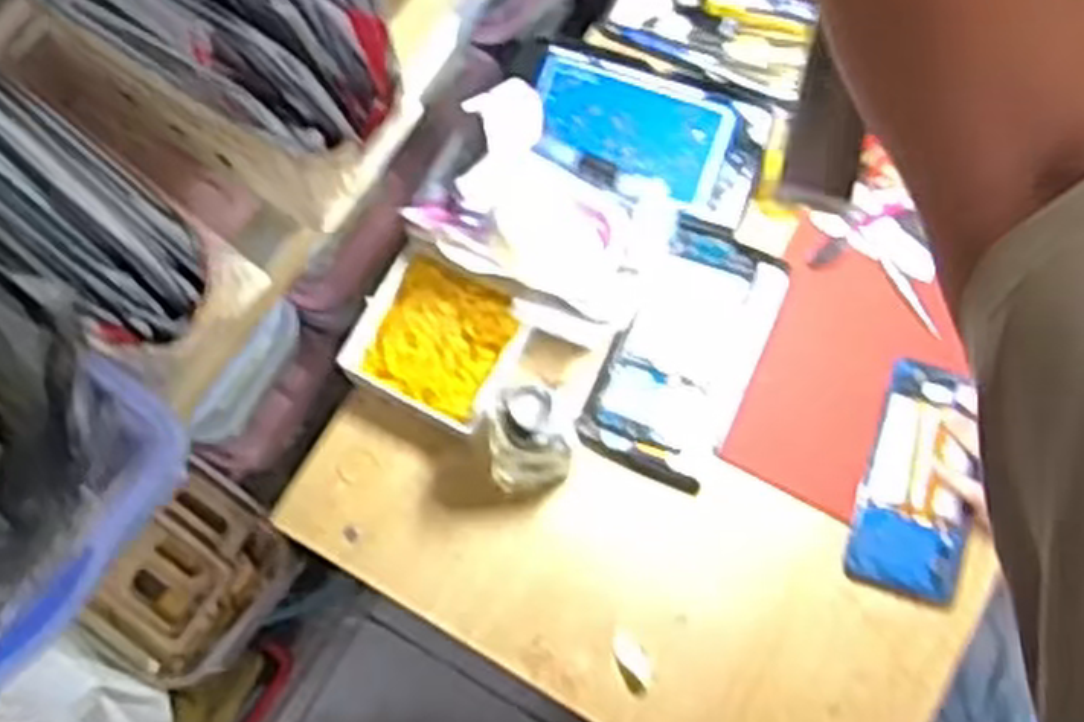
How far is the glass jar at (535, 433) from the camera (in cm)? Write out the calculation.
Opposite edges: (529, 383), (529, 496)
Physical size ≈ 7.6 cm
Size in pixels = 496 − 383 = 113 px
Focal length ≈ 1170 px
Depth = focal length × physical size / size in pixels = 1170 × 7.6 / 113 = 78.7 cm
